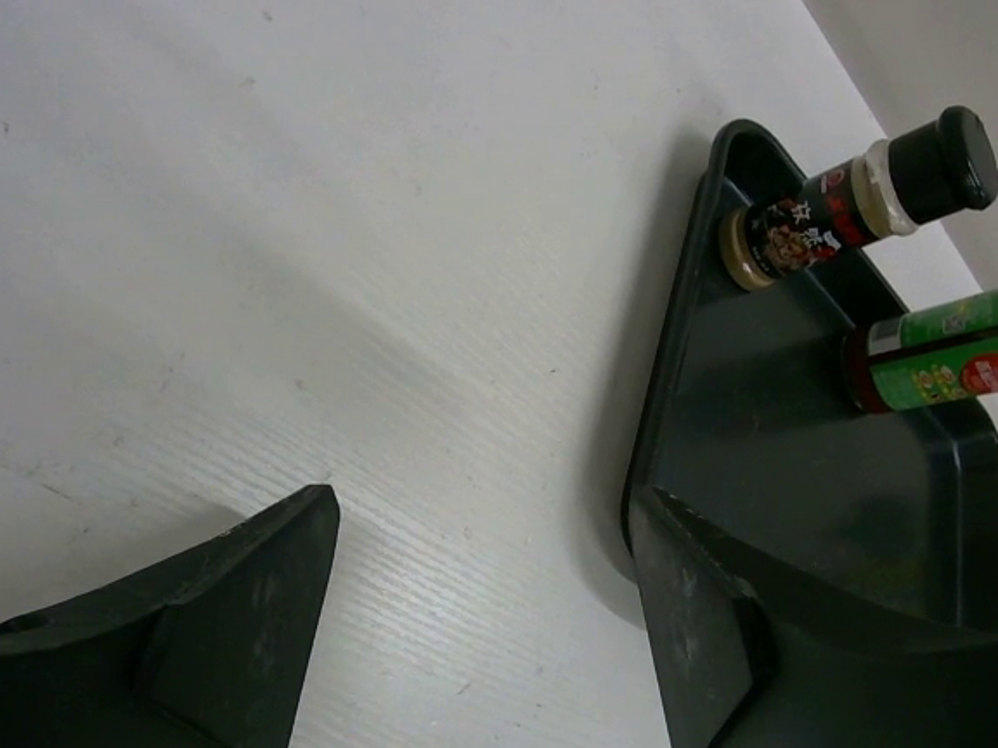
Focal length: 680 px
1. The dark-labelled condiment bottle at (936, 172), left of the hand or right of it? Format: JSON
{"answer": "right"}
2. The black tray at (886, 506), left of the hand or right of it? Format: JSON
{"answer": "right"}
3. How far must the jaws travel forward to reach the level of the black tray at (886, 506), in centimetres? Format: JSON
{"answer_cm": 13.0}
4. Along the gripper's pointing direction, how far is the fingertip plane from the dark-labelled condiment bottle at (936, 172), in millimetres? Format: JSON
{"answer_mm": 152}
